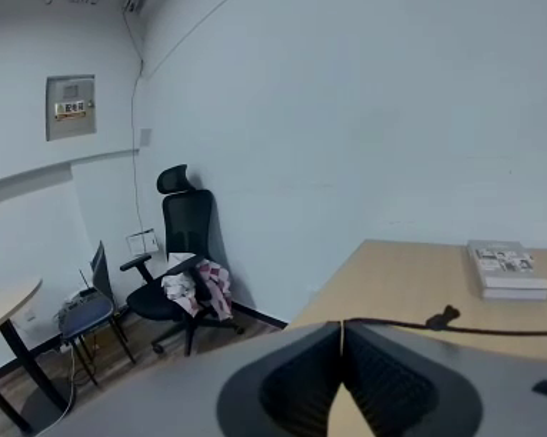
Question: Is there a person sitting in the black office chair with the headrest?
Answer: No, nobody is sitting in that chair.

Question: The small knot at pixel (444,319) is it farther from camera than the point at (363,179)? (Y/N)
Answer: N

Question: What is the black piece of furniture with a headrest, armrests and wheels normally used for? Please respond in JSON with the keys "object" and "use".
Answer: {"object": "office chair", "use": "sitting on, typically while working at a desk"}

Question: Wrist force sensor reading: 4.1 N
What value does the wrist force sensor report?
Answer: The wrist force sensor reports 4.1 N.

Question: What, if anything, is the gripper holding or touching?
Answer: The gripper appears to be holding one end of a thin black cord.

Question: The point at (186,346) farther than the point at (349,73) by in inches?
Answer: The point at (186,346) sits deeper in the scene than the point at (349,73), by 26.8 inches.

